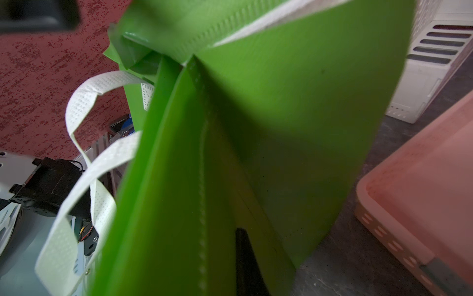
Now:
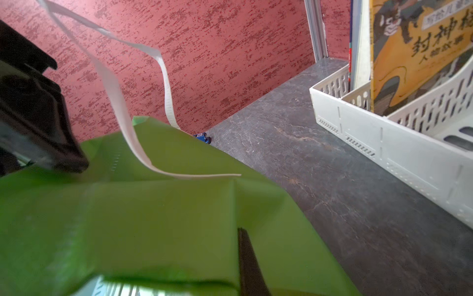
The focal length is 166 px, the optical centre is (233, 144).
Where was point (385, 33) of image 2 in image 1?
out of view
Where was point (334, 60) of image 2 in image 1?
hidden
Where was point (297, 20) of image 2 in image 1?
out of view
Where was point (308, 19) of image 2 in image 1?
out of view
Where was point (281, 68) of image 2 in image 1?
hidden
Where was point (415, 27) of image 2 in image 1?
out of view
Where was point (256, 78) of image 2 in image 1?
hidden
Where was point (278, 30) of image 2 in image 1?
out of view
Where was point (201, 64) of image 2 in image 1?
hidden
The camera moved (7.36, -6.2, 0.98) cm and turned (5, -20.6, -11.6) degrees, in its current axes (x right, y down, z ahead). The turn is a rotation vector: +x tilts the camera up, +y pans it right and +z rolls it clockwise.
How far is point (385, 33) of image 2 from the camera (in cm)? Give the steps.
Match in image 1: out of view, so can't triangulate
Estimated depth ≈ 18.2 cm
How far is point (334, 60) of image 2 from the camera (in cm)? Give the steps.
Match in image 1: hidden, so can't triangulate
Estimated depth ≈ 56.1 cm
